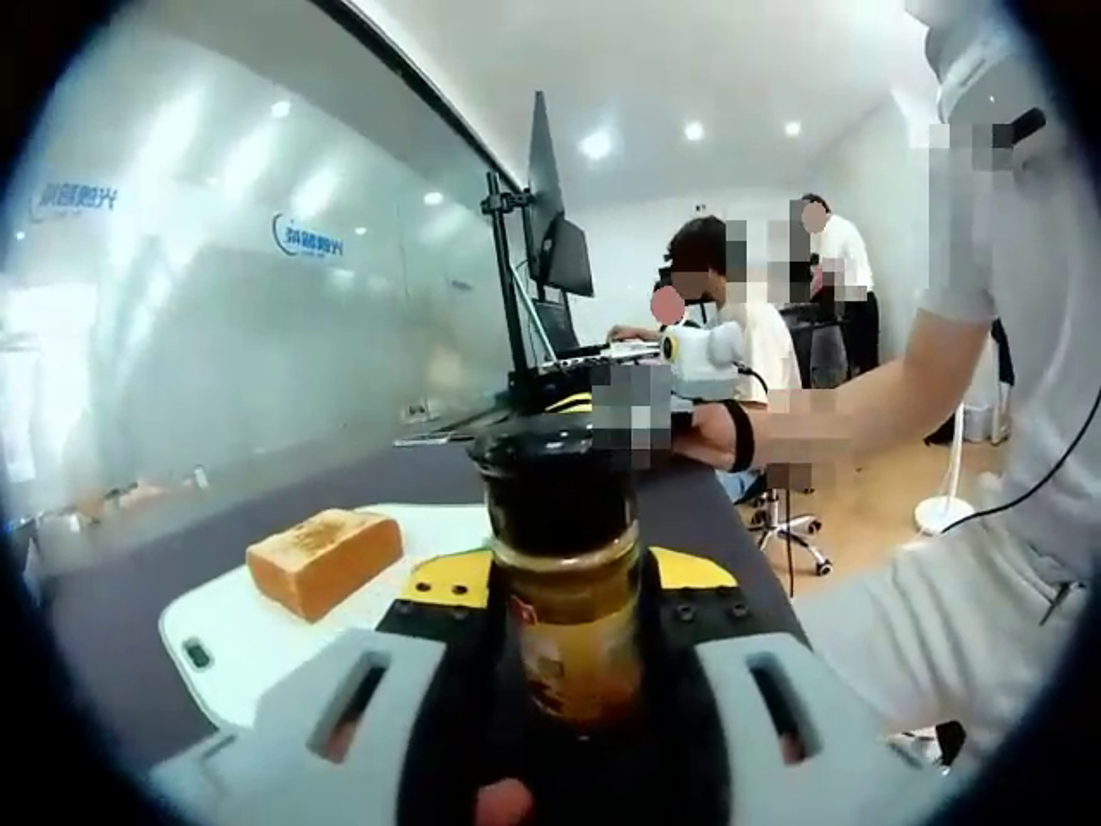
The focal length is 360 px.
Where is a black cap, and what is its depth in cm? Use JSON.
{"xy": [559, 491], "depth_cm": 7.3}
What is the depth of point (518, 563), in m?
0.077
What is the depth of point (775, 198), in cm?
263.0
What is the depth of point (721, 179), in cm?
255.2
